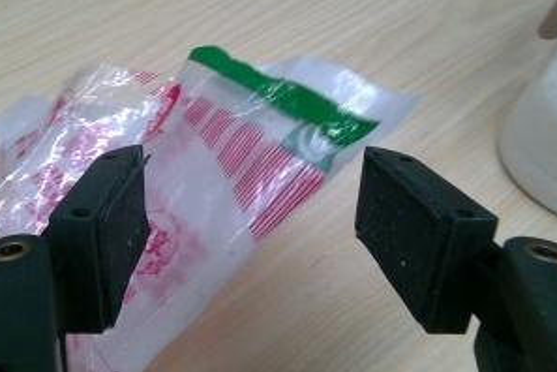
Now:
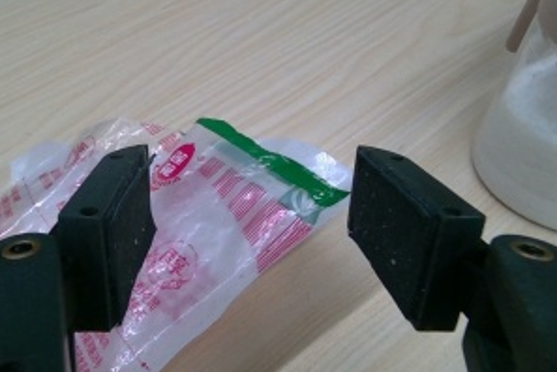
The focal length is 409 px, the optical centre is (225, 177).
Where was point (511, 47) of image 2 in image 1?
[543, 33]
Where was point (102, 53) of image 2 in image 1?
[107, 24]
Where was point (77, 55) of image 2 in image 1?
[81, 26]
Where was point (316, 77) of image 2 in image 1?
[334, 58]
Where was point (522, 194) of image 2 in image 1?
[553, 187]
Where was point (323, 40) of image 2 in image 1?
[341, 19]
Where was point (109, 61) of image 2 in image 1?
[115, 33]
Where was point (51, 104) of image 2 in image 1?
[54, 76]
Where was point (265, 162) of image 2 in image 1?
moved
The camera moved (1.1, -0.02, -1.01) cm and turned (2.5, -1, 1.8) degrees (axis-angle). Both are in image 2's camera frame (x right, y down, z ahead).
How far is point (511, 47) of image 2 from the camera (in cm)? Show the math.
Match in image 1: (543, 33)
Lens distortion: small
Corrected for the turn = (543, 33) rotated by (-2.5, 1, -1.8) degrees = (545, 41)
Shift in x = 545 - 511 = 34 px
Pixels from centre = 545 - 225 = 320 px
Depth = (focal length * move right - pixels from centre * move ahead) / shift = (409 * 1.1 - 320 * (-1.01)) / 34 = (449.9 - (-323.2)) / 34 = 773.1 / 34 = 22.7 cm
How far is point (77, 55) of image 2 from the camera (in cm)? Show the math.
Match in image 1: (81, 26)
Lens distortion: small
Corrected for the turn = (81, 26) rotated by (-2.5, 1, -1.8) degrees = (87, 51)
Shift in x = 87 - 77 = 10 px
Pixels from centre = 87 - 225 = -138 px
Depth = (focal length * move right - pixels from centre * move ahead) / shift = (409 * 1.1 - (-138) * (-1.01)) / 10 = (449.9 - 139.38) / 10 = 310.52 / 10 = 31.1 cm
